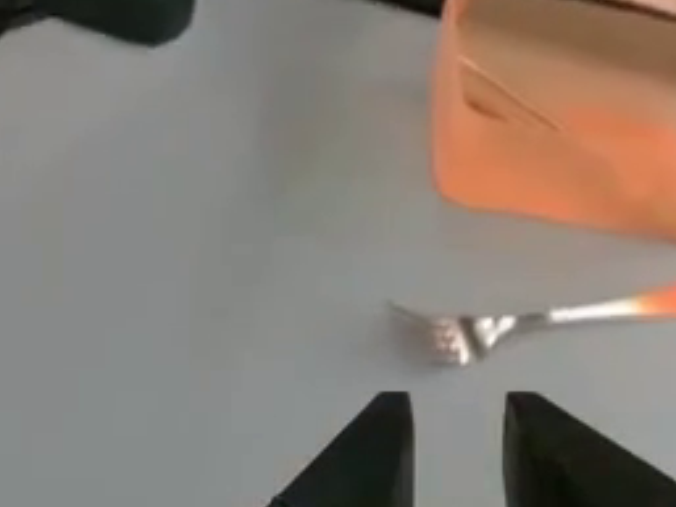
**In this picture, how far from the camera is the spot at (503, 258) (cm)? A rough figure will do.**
About 44 centimeters from the camera.

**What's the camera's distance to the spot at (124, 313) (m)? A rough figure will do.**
Roughly 0.38 meters from the viewpoint.

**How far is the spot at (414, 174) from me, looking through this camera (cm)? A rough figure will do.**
Roughly 47 centimeters.

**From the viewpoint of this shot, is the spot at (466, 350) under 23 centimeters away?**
no

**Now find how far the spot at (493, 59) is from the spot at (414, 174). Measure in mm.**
110 millimeters

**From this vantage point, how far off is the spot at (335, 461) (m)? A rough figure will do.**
Depth: 0.08 meters.

